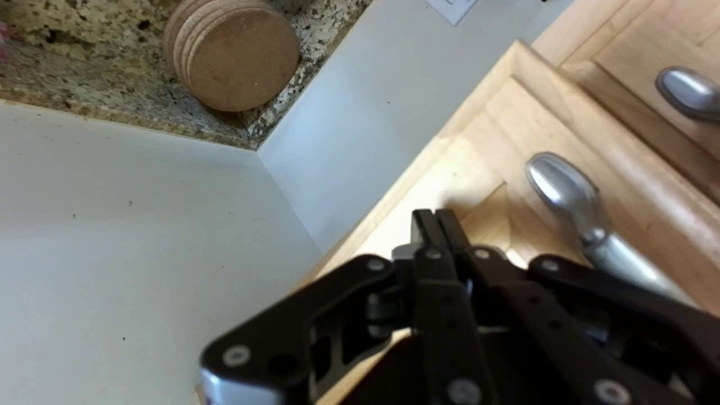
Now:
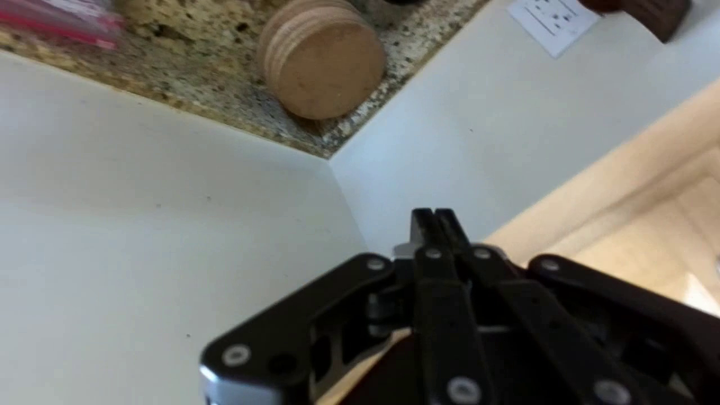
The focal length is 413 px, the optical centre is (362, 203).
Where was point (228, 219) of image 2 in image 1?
[156, 221]
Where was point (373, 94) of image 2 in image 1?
[292, 80]
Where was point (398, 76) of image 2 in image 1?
[313, 59]
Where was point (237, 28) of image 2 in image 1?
[139, 26]
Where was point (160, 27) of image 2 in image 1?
[51, 32]
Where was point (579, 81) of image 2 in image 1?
[478, 46]
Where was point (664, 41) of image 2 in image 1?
[545, 1]
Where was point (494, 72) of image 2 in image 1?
[402, 46]
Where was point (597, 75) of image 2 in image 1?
[492, 38]
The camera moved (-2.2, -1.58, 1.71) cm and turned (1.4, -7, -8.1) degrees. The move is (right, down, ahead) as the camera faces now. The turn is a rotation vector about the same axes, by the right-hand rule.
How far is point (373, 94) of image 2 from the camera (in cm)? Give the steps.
Match in image 1: (292, 80)
Lens distortion: small
Corrected for the turn = (292, 80) rotated by (-1.4, 7, 8.1) degrees = (360, 87)
Parallax in x = 360 − 373 = -13 px
Pixels from centre = 360 − 362 = -2 px
Depth = (focal length × move right − pixels from centre × move ahead) ÷ parallax = (413 × (-2.2) − (-2) × 1.71) ÷ (-13) = (-908.6 − (-3.42)) ÷ (-13) = -905.18 ÷ (-13) = 69.6 cm
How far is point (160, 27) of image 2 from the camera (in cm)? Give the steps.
Match in image 1: (51, 32)
Lens distortion: small
Corrected for the turn = (51, 32) rotated by (-1.4, 7, 8.1) degrees = (150, 21)
Parallax in x = 150 − 160 = -10 px
Pixels from centre = 150 − 362 = -212 px
Depth = (focal length × move right − pixels from centre × move ahead) ÷ parallax = (413 × (-2.2) − (-212) × 1.71) ÷ (-10) = (-908.6 − (-362.52)) ÷ (-10) = -546.08 ÷ (-10) = 54.6 cm
